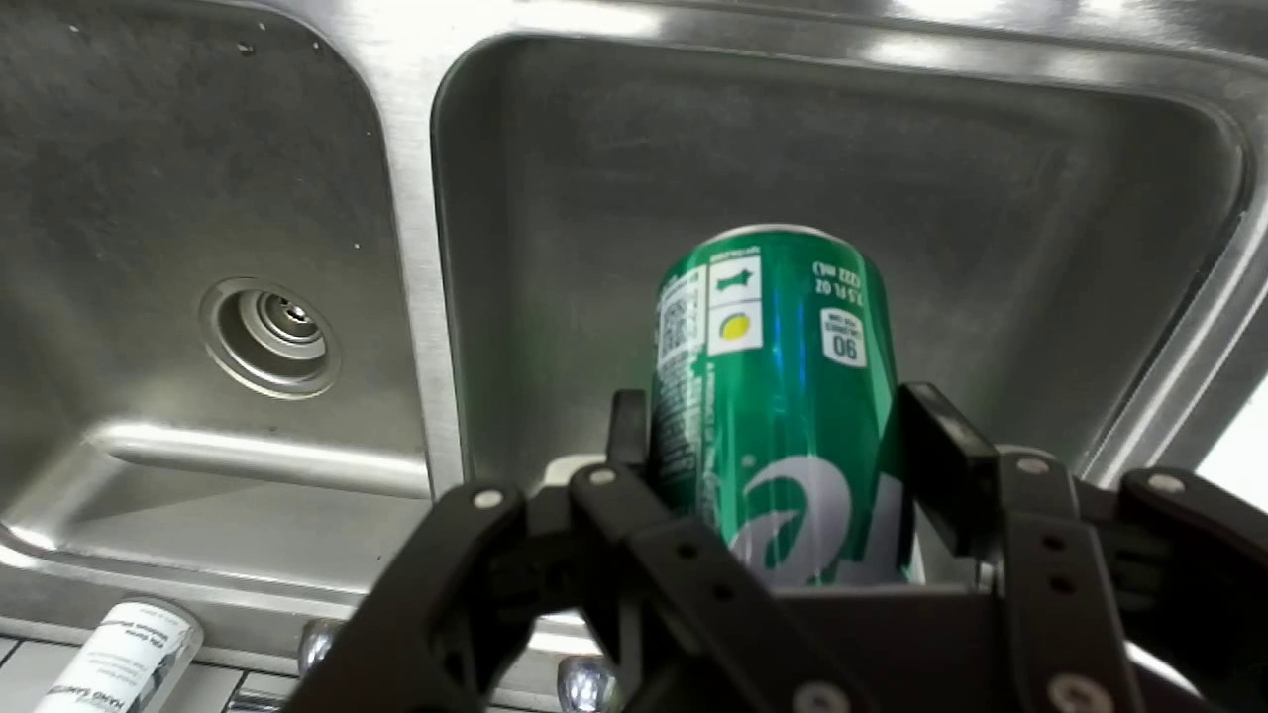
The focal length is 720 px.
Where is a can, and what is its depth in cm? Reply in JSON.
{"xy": [778, 396], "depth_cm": 13.9}
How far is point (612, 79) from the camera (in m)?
0.416
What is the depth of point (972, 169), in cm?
43.1
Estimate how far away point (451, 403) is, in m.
0.422
